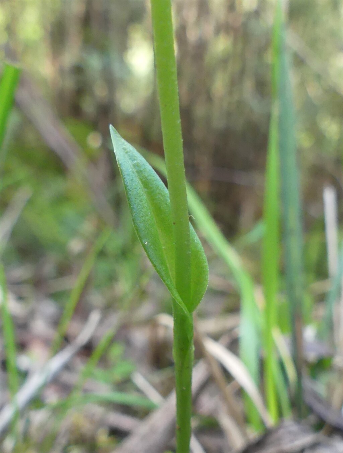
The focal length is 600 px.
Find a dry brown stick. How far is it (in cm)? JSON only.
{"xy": [60, 142], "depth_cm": 27.8}
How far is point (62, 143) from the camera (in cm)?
27.8
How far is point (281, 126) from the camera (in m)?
0.143
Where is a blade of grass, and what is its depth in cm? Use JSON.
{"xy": [240, 280], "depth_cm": 15.6}
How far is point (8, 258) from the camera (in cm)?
30.3
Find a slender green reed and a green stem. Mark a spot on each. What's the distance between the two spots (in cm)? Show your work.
Slender green reed: pixel (290, 213), depth ≈ 14.2 cm
Green stem: pixel (176, 212), depth ≈ 8.5 cm
Difference across the image ≈ 2.8 cm
Depth difference = 14.2 - 8.5 = 5.7 cm
Distance = sqrt(difference across the image^2 + depth difference^2) = sqrt(2.8^2 + 5.7^2) = 6.4 cm
